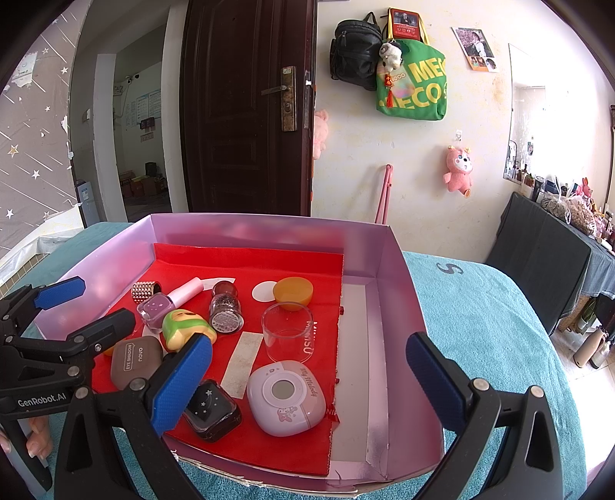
Please estimate how far the point at (217,323) lies from the point at (466,244). (Unit: centimetres)
Answer:
141.2
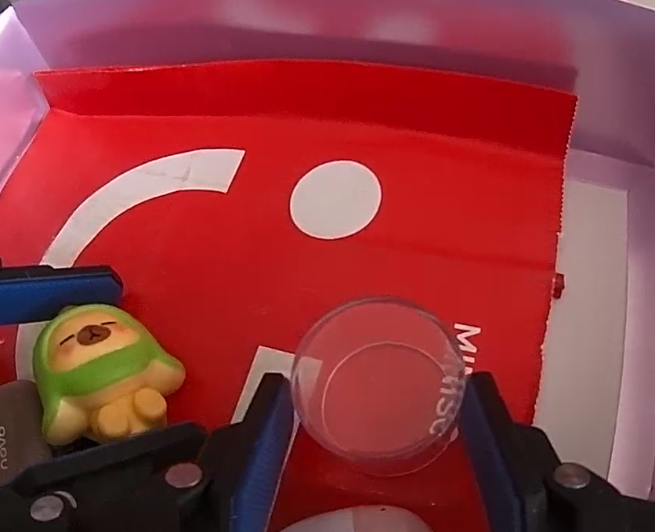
Please estimate how far the point at (27,237) lies from the point at (265,77). (Unit: centimetres)
Answer:
12.9
